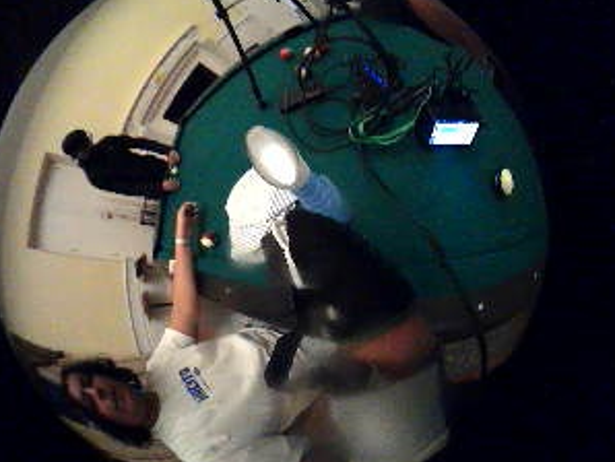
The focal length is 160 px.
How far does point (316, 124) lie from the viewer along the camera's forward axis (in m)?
0.366

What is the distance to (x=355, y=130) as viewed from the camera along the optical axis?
1.050 ft

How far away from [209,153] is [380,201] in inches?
28.64

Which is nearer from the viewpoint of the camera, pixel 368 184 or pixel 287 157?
pixel 287 157

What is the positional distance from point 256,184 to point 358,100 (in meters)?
0.335

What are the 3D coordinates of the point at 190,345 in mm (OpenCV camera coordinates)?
(-351, 380, 354)

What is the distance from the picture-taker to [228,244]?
46.2 cm

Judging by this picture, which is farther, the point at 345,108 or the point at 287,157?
the point at 345,108

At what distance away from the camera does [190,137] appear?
78.3 centimetres

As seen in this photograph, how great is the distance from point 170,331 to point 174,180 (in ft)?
2.740

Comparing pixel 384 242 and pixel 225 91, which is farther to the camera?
pixel 225 91

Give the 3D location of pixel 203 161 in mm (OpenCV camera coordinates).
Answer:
(-488, -337, 619)

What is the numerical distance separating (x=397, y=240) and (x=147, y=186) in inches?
48.60

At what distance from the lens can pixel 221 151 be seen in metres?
0.549

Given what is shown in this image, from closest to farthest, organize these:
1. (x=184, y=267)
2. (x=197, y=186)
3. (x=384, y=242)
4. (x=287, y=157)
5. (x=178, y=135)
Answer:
(x=287, y=157), (x=384, y=242), (x=184, y=267), (x=197, y=186), (x=178, y=135)

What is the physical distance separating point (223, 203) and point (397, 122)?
0.548 metres

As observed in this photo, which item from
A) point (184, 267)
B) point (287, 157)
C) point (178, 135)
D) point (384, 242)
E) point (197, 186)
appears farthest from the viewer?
point (178, 135)

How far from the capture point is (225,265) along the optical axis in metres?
0.410

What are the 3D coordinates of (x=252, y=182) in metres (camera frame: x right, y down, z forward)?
(-0.146, -0.134, 0.408)

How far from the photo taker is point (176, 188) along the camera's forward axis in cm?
73.0

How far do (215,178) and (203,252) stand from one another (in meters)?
0.299

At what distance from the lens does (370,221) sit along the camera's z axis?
300 mm

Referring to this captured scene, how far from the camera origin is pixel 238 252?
394 millimetres
